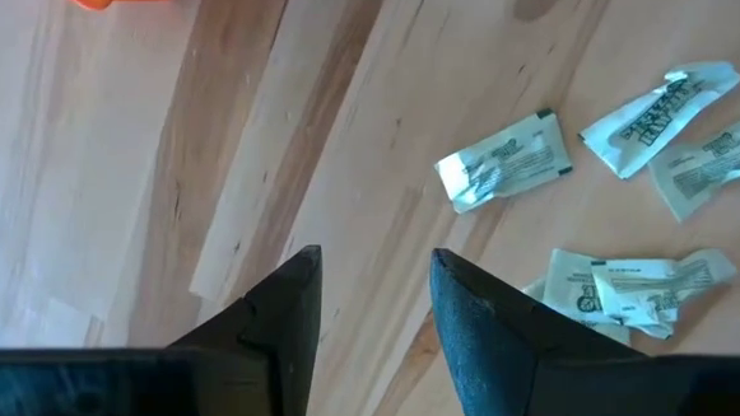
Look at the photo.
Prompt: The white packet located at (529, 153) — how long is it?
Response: 5.9cm

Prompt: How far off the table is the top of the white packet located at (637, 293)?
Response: 1.6cm

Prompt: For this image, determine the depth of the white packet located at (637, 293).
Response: 19.7cm

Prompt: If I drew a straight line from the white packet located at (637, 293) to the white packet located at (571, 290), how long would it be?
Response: 2.8cm

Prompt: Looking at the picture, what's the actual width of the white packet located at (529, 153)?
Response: 3.1cm

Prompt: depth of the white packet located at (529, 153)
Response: 19.9cm

